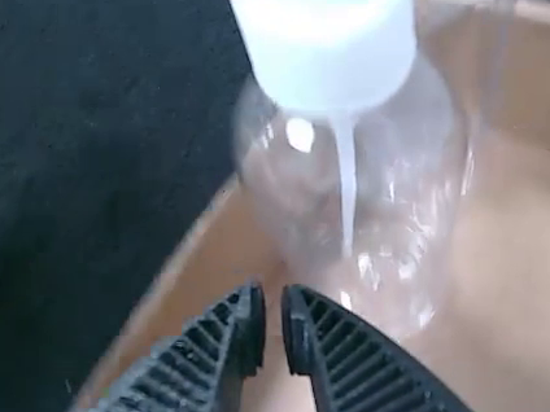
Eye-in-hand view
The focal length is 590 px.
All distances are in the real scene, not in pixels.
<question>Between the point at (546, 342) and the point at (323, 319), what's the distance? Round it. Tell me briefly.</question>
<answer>I get 0.08 m.</answer>
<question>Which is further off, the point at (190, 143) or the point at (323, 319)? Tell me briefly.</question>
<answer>The more distant is the point at (190, 143).</answer>
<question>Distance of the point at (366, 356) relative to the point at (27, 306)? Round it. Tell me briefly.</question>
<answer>Approximately 0.15 m.</answer>
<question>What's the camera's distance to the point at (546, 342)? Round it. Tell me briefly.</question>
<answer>Depth: 0.16 m.</answer>
